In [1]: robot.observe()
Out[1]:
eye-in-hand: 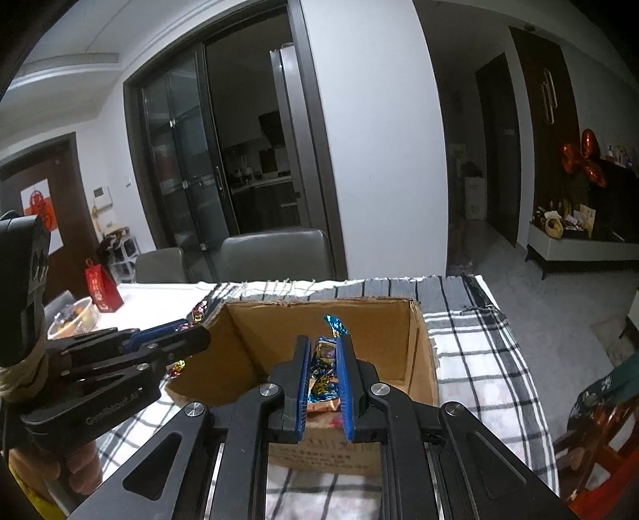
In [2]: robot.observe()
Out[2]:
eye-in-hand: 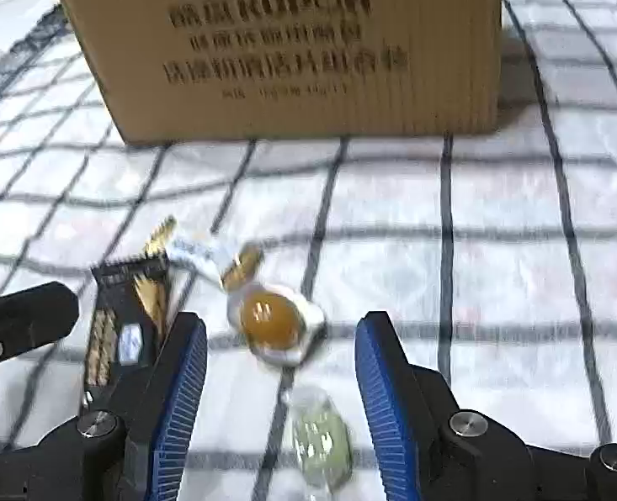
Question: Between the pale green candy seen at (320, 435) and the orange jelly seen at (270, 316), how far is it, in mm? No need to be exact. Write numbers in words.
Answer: fifty-three millimetres

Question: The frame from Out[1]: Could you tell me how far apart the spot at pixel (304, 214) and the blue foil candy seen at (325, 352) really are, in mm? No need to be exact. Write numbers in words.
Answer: one thousand five hundred seventy-eight millimetres

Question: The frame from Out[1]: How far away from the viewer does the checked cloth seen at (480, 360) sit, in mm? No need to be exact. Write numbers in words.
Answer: three hundred fifteen millimetres

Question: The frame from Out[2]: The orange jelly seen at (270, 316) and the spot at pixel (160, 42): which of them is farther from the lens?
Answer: the spot at pixel (160, 42)

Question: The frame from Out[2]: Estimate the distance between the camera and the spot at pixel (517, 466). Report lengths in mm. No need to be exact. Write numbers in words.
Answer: seventy-three millimetres

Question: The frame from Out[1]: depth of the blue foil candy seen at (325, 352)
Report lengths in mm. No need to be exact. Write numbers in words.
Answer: one hundred twenty-seven millimetres

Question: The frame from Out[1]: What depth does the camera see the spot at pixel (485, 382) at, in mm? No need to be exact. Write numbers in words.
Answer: two hundred seventy-six millimetres

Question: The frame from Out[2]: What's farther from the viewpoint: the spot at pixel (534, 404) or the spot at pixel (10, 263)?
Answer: the spot at pixel (10, 263)

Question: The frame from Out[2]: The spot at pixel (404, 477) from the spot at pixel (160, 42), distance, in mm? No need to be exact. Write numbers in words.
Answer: two hundred forty-eight millimetres

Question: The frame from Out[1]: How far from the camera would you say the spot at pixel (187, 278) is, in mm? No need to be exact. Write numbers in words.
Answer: seven hundred eighty-five millimetres

